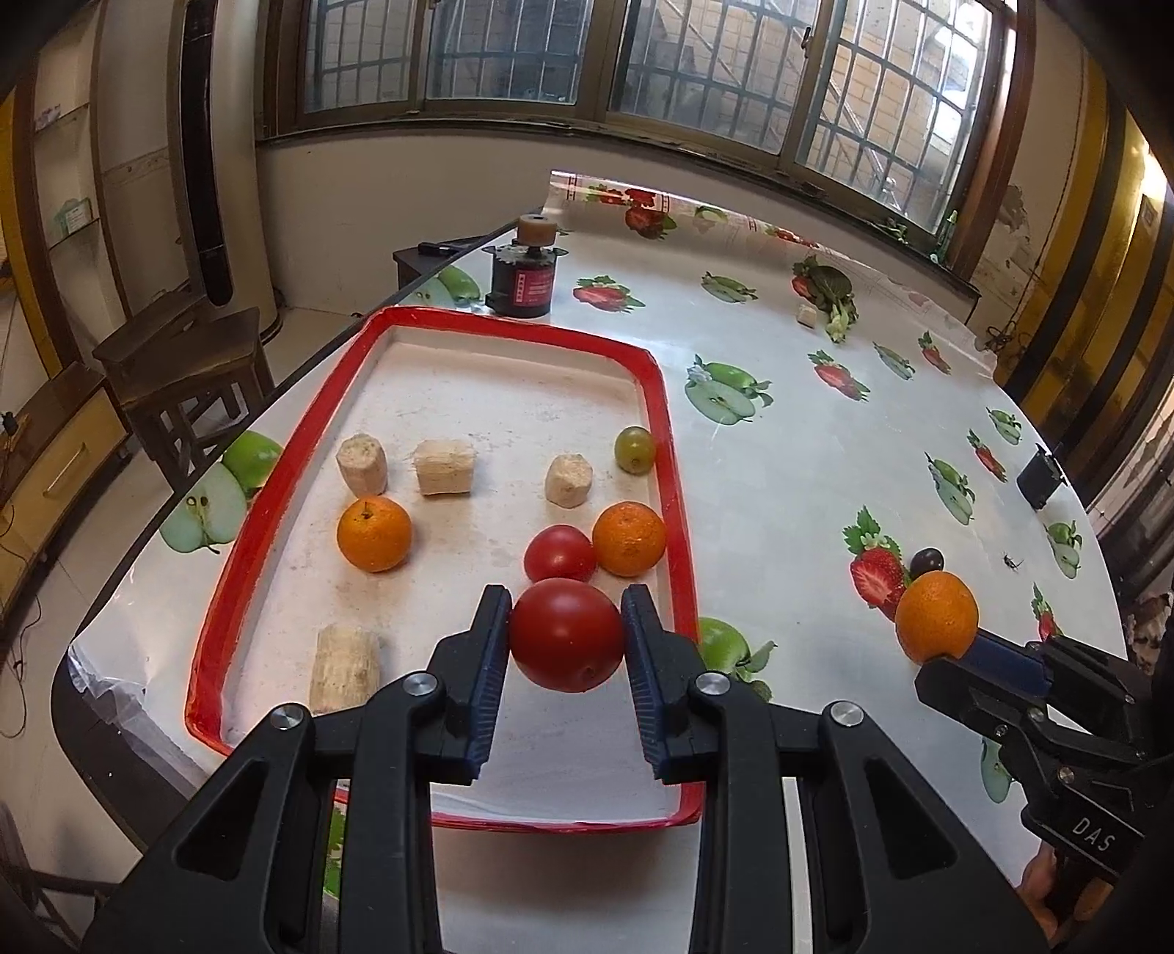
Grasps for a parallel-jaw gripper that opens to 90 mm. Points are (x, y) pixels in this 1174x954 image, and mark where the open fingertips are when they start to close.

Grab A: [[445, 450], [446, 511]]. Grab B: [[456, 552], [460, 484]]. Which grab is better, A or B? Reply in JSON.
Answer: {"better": "A", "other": "finger_hits_object"}

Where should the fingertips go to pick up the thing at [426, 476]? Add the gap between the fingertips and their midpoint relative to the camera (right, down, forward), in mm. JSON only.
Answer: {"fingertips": [[464, 434], [480, 528]], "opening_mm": 67, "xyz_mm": [-50, -2, 242]}

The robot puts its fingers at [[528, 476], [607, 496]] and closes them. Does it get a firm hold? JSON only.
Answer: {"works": true}

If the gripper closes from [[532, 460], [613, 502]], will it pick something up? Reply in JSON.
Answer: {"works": true}

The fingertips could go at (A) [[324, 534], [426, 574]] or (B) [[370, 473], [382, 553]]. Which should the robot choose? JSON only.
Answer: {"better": "A", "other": "finger_hits_object"}

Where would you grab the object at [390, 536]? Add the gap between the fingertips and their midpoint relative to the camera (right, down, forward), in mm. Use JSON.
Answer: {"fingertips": [[324, 565], [433, 528]], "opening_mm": 58, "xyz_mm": [-89, 32, 204]}

